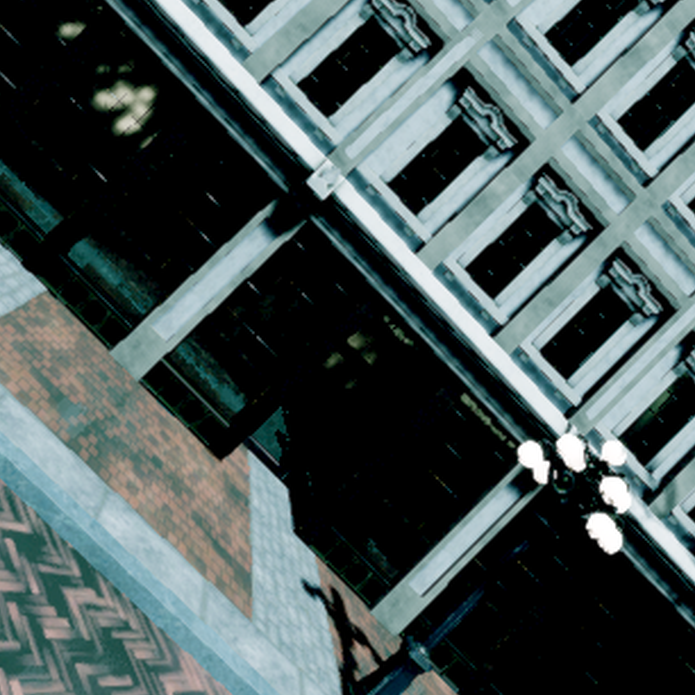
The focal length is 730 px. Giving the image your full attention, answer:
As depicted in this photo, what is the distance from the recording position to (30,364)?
7.38 meters

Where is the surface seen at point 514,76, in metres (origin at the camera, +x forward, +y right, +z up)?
(9.40, 2.28, 3.71)

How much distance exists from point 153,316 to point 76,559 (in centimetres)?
405

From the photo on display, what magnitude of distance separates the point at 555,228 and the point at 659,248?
1.54 metres

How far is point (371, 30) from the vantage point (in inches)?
358

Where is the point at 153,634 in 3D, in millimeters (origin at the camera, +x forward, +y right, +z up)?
(6155, -1505, -2135)

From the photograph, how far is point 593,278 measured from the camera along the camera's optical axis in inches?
408

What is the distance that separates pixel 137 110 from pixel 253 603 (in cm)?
586

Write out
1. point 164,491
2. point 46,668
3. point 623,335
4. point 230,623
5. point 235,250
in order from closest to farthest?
point 46,668 → point 230,623 → point 164,491 → point 235,250 → point 623,335

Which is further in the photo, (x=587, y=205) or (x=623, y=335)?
(x=623, y=335)

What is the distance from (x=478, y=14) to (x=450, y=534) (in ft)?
23.3

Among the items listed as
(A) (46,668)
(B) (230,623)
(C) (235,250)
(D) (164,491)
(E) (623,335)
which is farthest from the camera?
(E) (623,335)

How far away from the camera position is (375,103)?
30.6ft

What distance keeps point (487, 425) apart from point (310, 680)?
4261mm

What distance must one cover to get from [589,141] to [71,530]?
7.86 m

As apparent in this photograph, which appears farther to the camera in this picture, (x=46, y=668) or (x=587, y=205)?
(x=587, y=205)

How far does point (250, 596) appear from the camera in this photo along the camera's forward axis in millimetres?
7886

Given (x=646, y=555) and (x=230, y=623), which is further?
(x=646, y=555)

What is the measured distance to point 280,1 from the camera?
882cm

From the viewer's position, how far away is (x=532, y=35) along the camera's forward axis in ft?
30.7

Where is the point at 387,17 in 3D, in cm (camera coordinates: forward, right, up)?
(901, 53, 440)

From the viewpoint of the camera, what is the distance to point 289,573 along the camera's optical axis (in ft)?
30.2

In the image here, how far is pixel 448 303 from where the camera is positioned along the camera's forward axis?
386 inches
